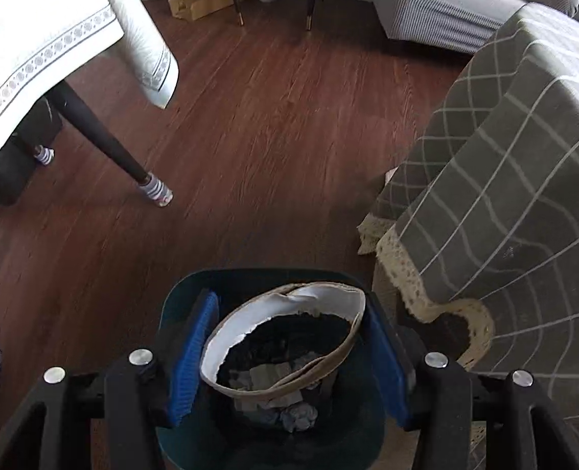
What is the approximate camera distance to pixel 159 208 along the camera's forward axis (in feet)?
2.282

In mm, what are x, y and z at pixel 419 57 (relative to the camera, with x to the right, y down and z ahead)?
(491, -657, 970)

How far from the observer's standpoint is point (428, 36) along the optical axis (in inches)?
32.13

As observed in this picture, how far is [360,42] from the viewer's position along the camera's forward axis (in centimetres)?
101.8

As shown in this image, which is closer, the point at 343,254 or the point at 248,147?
the point at 343,254

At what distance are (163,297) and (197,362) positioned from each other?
0.561 metres

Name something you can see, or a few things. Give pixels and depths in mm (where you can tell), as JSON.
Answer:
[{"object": "dark green trash bin", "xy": [269, 456]}, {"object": "squashed brown paper cup", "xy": [285, 338], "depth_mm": 537}, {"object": "grey checked cloth", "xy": [545, 211], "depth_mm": 131}]

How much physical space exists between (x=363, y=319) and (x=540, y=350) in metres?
0.153

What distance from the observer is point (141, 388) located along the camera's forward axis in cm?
6.6

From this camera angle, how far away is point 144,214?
0.689 meters

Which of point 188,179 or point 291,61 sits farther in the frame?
point 291,61

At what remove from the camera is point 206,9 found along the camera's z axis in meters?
1.165

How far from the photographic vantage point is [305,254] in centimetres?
63.5

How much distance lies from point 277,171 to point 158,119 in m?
0.427

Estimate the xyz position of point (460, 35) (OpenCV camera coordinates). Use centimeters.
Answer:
(57.3, -65.3, 77.3)

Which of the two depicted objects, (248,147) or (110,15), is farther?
(248,147)

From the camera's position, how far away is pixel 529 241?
0.489ft

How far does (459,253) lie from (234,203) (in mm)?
558
